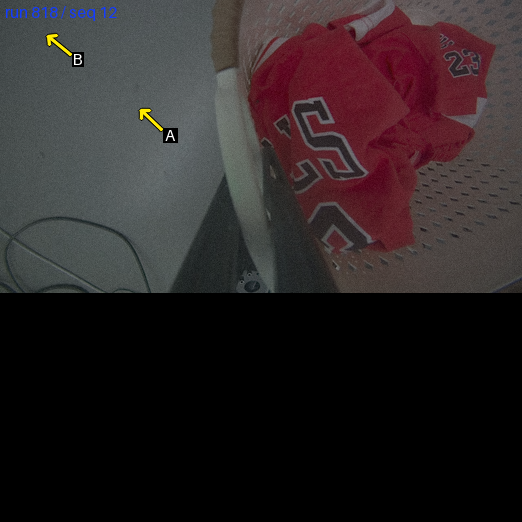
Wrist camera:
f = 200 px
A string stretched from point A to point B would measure 222 mm.
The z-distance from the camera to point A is 378 mm.
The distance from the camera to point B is 350 mm.
